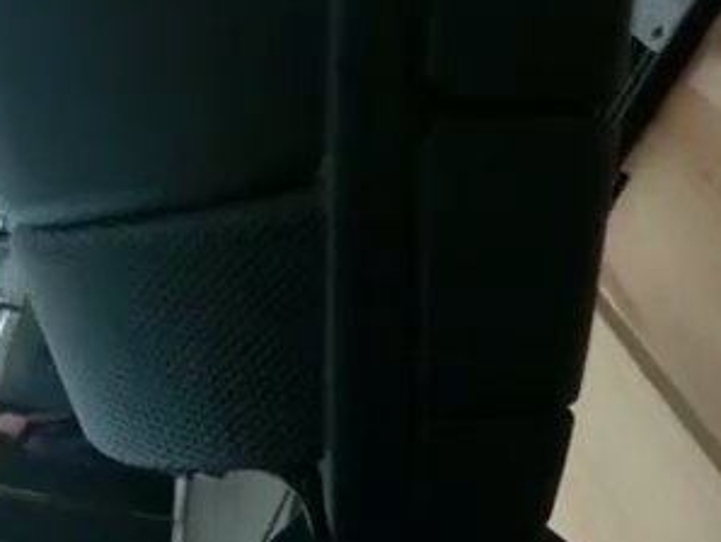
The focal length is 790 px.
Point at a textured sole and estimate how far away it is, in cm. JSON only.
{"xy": [182, 306], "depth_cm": 6.9}
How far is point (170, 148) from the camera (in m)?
0.06
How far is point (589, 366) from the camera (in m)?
0.30
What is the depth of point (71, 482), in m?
5.53
